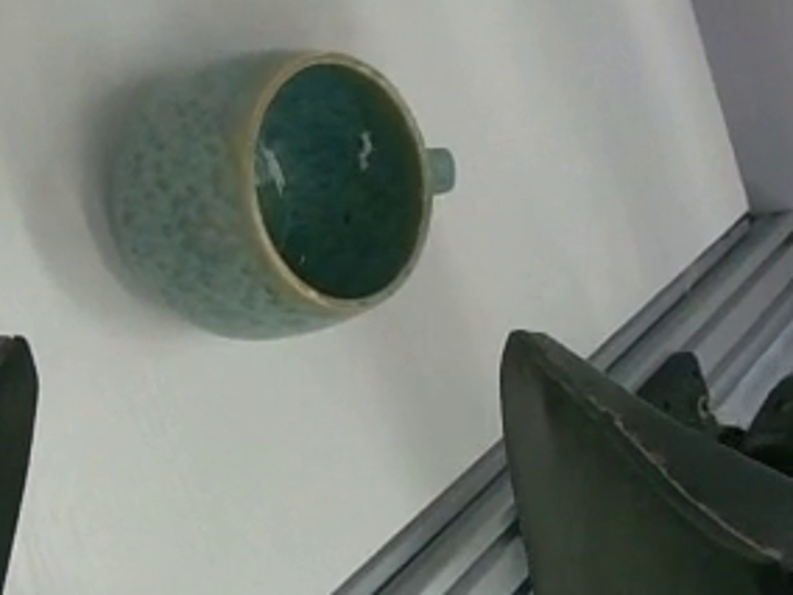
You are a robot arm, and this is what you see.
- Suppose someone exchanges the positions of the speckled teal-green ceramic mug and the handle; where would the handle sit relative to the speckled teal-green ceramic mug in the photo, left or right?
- Left.
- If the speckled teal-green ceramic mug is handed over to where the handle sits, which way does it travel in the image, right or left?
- Right.
